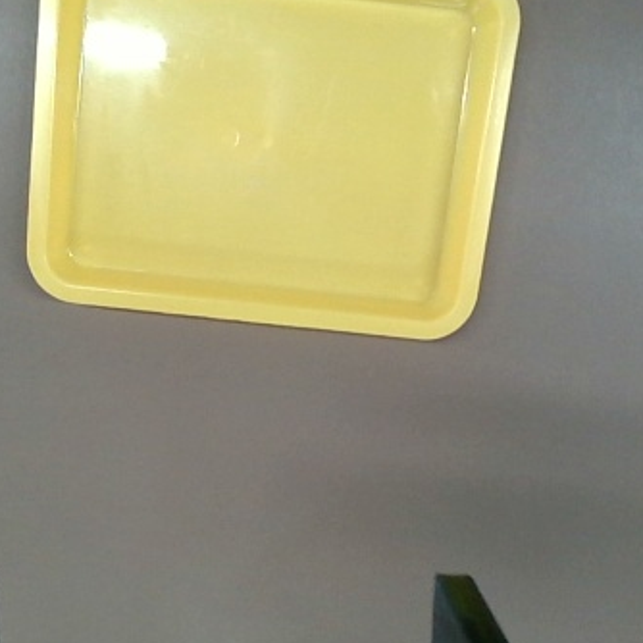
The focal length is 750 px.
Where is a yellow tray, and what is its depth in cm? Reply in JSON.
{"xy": [272, 118], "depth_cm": 55.4}
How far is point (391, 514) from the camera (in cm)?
60.9
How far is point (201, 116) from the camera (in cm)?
55.3
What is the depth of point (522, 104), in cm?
55.4
